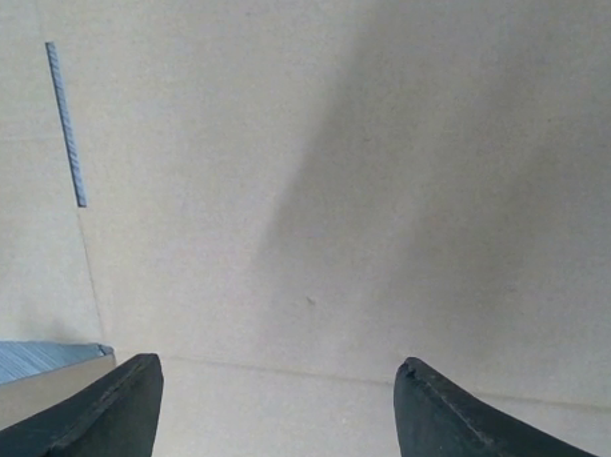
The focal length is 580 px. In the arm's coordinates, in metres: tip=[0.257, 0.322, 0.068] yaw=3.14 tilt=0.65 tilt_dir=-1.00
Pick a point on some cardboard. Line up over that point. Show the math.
Cardboard: pixel (490, 171)
Spot straight below the gripper: (337, 300)
Offset right in the picture ≈ 0.045 m
Offset up in the picture ≈ 0.046 m
Picture right, in the arm's axes = (cos(yaw), sin(yaw)) = (cos(3.14), sin(3.14)) = (-1.000, 0.002)
Picture up, in the arm's axes = (-sin(yaw), cos(yaw)) = (-0.002, -1.000)
Move = offset right × picture right + offset up × picture up = 0.045 × (-1.000, 0.002) + 0.046 × (-0.002, -1.000) = (-0.045, -0.046) m
New position = tip + move = (0.257, 0.322) + (-0.045, -0.046) = (0.212, 0.276) m
Distance to move = √((-0.045)² + (-0.046)²) = 0.064 m
Lined up to begin with (within 0.02 m)? 0.064 ≥ 0.02, so no
